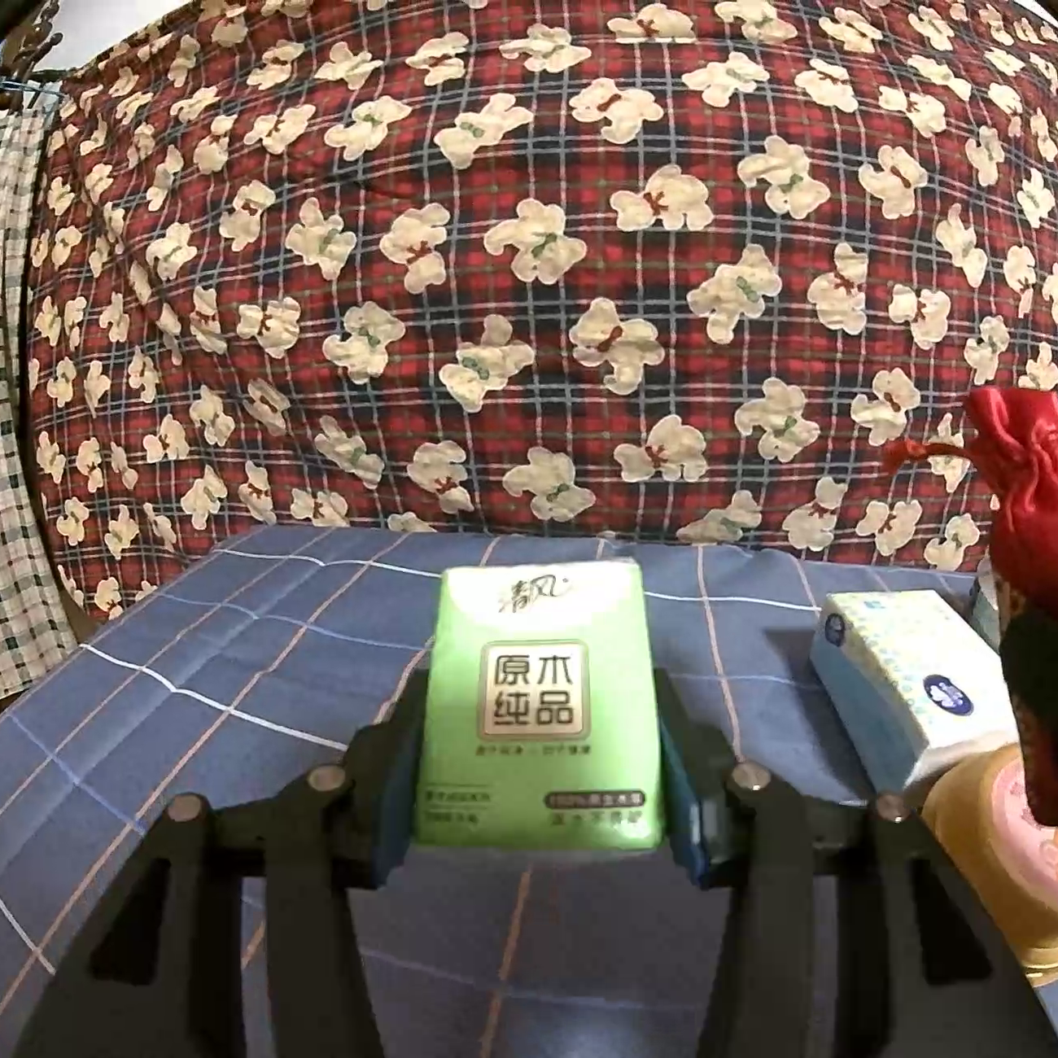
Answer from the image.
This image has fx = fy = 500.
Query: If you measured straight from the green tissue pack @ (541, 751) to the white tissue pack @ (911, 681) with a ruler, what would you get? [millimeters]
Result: ~191 millimeters
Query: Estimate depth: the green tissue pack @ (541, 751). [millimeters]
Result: ~91 millimeters
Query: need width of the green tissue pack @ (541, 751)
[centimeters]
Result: ~4.7 centimeters
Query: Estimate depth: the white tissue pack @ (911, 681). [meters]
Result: ~0.175 meters
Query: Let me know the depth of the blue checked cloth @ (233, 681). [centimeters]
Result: ~25.5 centimeters
